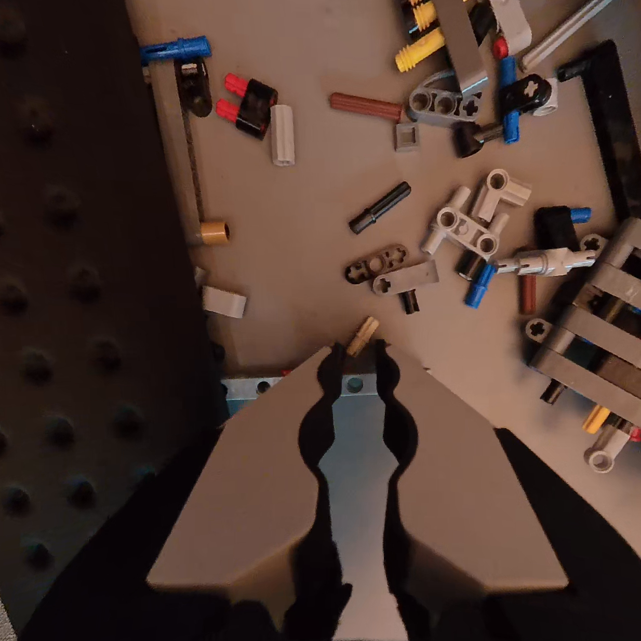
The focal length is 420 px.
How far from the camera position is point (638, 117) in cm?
14.4

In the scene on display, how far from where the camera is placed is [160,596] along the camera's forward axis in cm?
5.8

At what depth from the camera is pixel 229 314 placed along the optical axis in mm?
151

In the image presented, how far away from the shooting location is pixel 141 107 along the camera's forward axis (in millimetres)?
143

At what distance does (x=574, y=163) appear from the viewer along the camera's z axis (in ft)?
0.48

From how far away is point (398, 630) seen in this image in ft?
0.52

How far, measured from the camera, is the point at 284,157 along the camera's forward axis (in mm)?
148

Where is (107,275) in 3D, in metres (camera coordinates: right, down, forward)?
(-0.063, -0.011, 0.137)

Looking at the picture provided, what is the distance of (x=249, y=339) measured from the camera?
0.16 m

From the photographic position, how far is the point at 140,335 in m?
0.14

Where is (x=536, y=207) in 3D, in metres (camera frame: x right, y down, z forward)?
(0.076, -0.038, 0.148)

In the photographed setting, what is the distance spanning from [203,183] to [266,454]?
0.349 feet

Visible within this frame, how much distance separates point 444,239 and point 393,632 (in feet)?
0.53

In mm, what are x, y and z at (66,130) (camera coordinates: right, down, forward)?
(-70, -51, 136)
